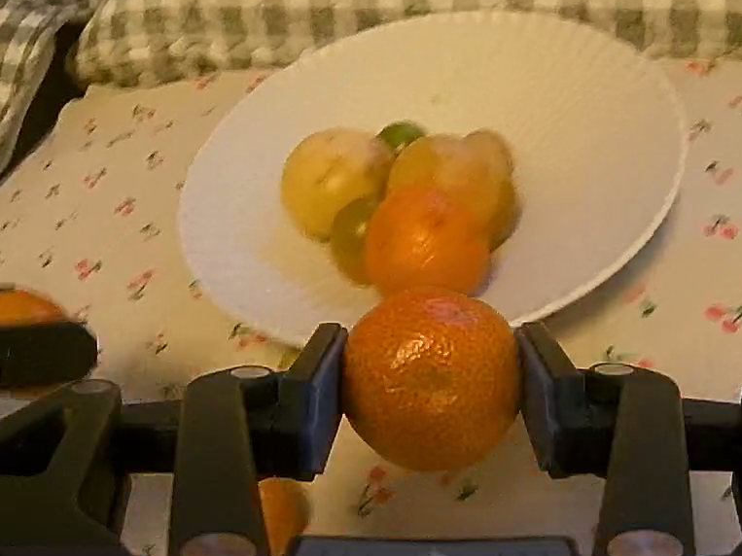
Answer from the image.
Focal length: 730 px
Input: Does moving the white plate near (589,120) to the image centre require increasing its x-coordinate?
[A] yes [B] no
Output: [B]
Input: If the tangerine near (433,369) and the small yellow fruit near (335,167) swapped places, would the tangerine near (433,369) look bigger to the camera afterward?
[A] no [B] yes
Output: [A]
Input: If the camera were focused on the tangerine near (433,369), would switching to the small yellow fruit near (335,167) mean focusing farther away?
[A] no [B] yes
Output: [B]
